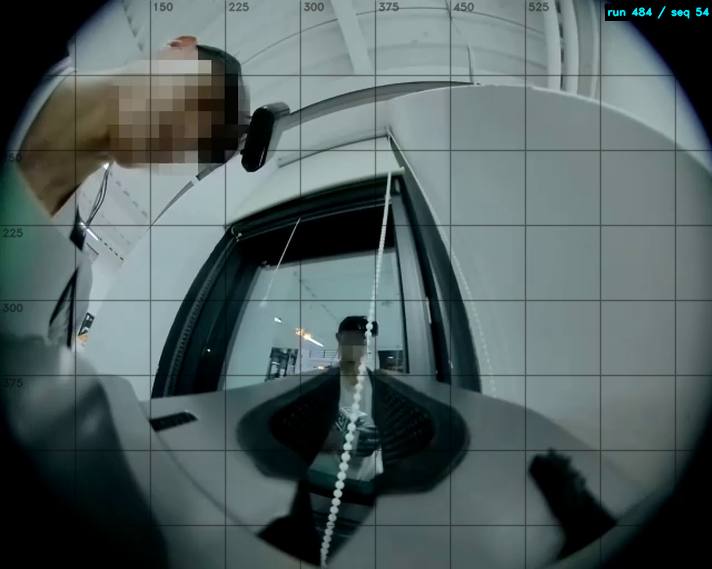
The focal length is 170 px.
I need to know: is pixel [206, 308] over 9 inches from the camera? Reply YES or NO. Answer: YES
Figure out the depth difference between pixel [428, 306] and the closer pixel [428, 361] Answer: The gap is 2.0 inches.
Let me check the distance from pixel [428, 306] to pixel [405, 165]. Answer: I'd say 19.1 inches.
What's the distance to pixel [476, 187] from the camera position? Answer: The camera is 5.1 inches from pixel [476, 187].
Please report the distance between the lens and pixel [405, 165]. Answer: About 18.7 inches.
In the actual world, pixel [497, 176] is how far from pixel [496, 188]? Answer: Close to 0.4 inches.
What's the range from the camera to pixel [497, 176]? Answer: 3.6 inches or so.
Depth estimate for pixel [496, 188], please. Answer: It's about 3.9 inches away.
